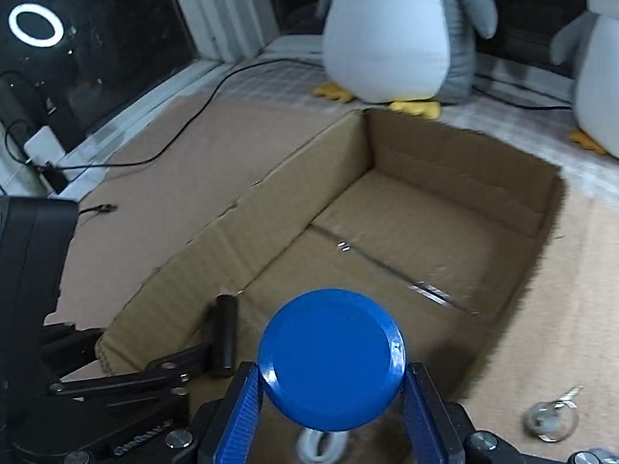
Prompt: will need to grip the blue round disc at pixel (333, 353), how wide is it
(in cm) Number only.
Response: 4.7

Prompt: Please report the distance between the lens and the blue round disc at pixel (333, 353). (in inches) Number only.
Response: 4.5

